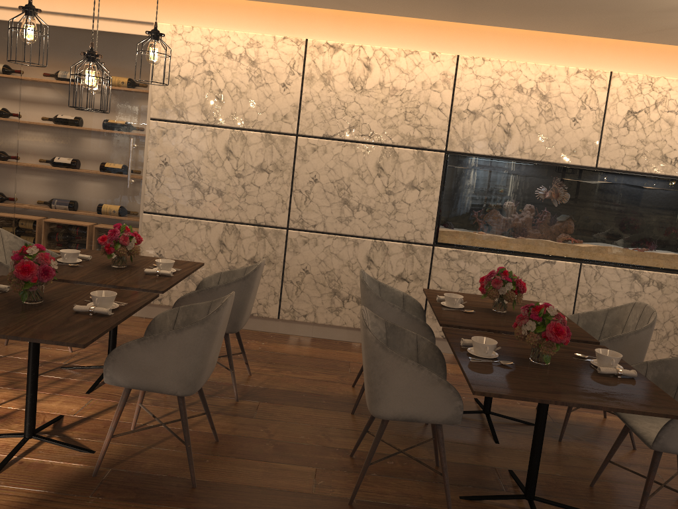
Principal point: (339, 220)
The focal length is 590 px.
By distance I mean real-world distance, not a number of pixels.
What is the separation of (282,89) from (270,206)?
97 centimetres

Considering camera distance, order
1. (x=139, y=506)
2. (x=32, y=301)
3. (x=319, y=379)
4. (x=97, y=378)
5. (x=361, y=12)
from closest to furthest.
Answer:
1. (x=139, y=506)
2. (x=32, y=301)
3. (x=97, y=378)
4. (x=319, y=379)
5. (x=361, y=12)

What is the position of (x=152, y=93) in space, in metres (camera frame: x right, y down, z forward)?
(-1.56, -1.06, 4.89)

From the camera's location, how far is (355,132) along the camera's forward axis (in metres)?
4.87

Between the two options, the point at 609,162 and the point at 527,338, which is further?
the point at 609,162

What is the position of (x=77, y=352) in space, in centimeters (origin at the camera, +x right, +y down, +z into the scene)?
(-186, 94, 417)

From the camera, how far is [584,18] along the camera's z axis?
3865 mm

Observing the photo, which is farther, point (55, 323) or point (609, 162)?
point (609, 162)

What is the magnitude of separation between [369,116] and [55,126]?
8.75 feet

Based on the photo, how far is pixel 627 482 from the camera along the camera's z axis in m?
3.20

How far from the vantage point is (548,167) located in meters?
4.86

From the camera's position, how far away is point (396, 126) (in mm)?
4853

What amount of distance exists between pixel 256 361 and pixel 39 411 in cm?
154

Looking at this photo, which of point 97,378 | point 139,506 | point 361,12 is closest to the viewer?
point 139,506

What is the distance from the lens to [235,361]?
4.33m

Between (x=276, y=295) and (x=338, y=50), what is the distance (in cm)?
213

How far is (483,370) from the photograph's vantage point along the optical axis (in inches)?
103

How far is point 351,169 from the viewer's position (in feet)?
16.1

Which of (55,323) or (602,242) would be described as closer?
(55,323)

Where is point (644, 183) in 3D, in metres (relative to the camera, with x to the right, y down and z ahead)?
(2.53, -0.30, 4.85)

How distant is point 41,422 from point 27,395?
37 centimetres

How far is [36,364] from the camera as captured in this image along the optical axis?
2853mm

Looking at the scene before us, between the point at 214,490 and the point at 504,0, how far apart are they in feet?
10.5
